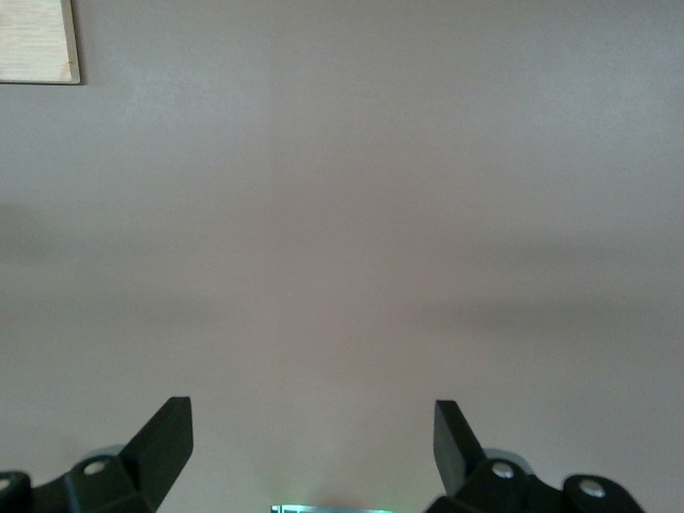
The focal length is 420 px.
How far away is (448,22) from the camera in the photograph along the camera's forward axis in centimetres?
46.5

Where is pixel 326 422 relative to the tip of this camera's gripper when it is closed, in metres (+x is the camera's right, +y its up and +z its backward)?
(-0.016, -0.181, -0.440)

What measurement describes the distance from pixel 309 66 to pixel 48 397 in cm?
60.8

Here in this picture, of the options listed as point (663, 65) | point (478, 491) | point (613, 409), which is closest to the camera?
point (478, 491)

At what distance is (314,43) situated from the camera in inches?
18.80

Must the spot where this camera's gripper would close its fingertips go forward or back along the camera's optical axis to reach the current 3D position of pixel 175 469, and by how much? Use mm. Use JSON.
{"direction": "back", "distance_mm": 29}

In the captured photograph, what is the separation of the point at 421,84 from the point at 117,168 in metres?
0.394

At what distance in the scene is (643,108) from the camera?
478 millimetres

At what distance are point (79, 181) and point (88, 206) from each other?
0.034m

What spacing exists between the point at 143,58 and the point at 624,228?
625mm

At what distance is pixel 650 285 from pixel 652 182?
13.4 cm

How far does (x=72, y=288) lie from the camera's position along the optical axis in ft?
1.872

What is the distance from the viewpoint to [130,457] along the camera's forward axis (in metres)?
0.114

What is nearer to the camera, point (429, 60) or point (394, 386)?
point (429, 60)

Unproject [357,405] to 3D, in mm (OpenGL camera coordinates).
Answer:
(18, -212, -594)

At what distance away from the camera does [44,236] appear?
55.4cm

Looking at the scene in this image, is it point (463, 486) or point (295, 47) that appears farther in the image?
point (295, 47)

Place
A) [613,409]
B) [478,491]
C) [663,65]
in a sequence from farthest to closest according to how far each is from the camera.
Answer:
[613,409], [663,65], [478,491]

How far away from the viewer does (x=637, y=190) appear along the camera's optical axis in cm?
50.1

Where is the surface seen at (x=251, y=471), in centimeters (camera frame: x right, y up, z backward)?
(-14.3, -32.9, -63.3)

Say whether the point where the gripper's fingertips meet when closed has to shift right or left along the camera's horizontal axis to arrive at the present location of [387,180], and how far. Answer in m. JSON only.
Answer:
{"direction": "right", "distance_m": 0.064}

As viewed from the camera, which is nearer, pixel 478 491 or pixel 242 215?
pixel 478 491

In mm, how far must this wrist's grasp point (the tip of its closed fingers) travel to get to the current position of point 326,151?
393

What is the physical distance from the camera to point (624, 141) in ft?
1.601

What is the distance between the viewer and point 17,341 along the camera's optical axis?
0.596 m

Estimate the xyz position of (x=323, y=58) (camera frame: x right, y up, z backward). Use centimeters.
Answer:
(-2.5, 23.4, -48.1)

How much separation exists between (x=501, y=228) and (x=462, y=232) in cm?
5.0
